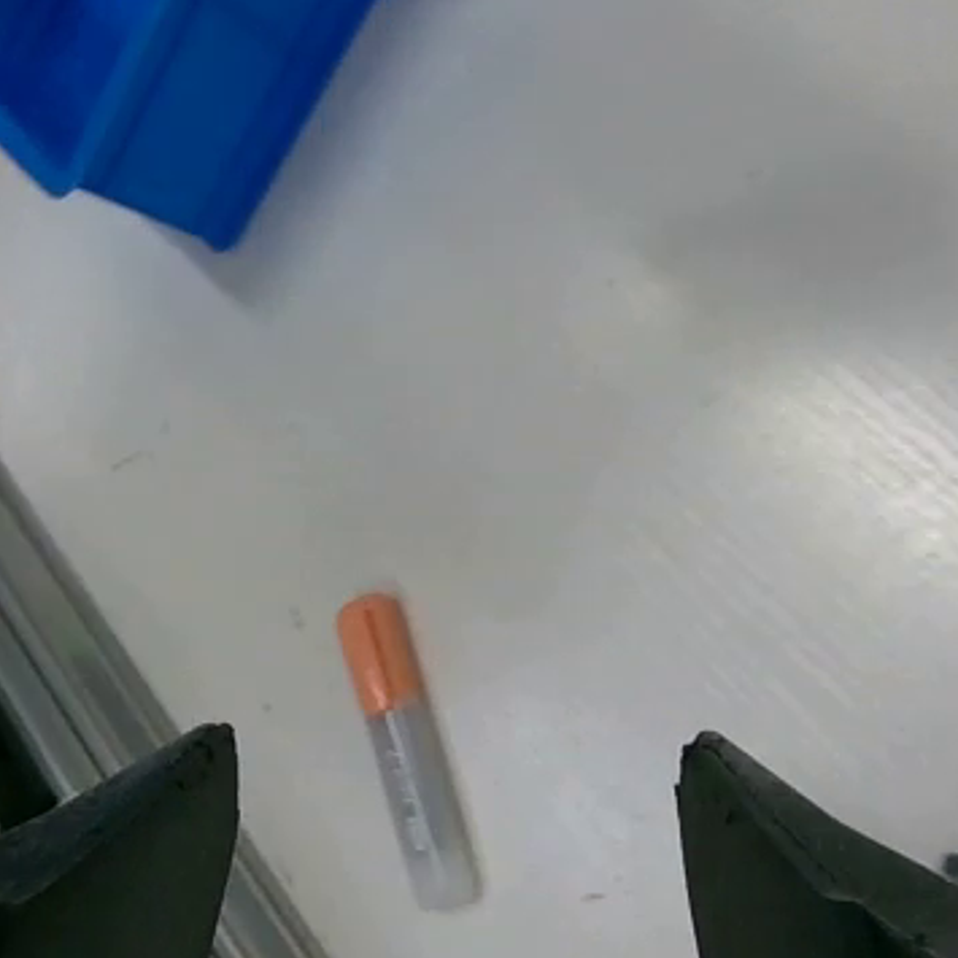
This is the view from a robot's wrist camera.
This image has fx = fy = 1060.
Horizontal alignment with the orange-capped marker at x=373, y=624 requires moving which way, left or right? left
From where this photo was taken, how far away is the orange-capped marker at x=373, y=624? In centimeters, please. ~39.4 cm
